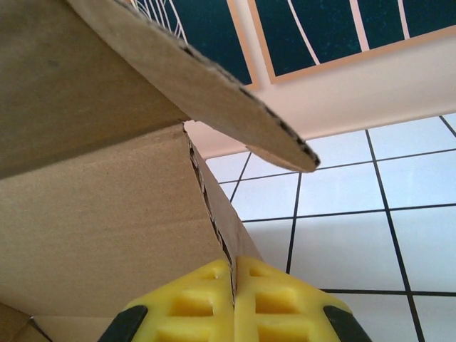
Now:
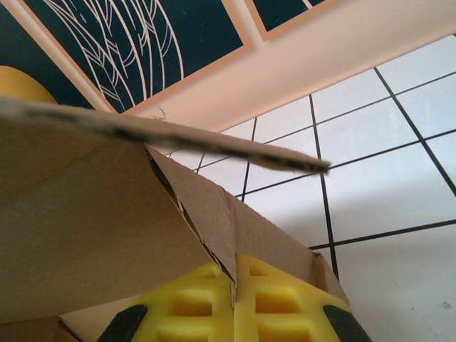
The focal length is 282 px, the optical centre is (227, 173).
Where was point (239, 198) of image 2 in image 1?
hidden
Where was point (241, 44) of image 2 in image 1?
[250, 82]
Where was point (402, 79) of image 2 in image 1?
[386, 147]
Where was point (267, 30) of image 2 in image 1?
[276, 75]
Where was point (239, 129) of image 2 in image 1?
[233, 158]
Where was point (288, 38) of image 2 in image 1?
[294, 86]
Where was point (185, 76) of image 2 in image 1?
hidden
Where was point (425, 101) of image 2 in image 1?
[399, 173]
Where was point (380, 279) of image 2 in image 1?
hidden
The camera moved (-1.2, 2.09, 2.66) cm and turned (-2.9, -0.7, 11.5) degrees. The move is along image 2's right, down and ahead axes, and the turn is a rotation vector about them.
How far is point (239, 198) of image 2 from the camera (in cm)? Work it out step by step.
Same point in image 1: hidden, so can't triangulate
Depth: about 35.6 cm
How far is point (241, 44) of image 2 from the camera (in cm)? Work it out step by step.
Same point in image 1: (250, 82)
Lens distortion: small
Without the rotation = (250, 82) rotated by (2.9, 0.7, -11.5) degrees = (233, 63)
Parallax in y = 63 - 44 = 19 px
Pixels from centre = 63 - 173 = -110 px
Depth = (focal length * move down - pixels from centre * move ahead) / parallax = (282 * 2.09 - (-110) * 2.66) / 19 = (589.38 - (-292.6)) / 19 = 881.98 / 19 = 46.4 cm
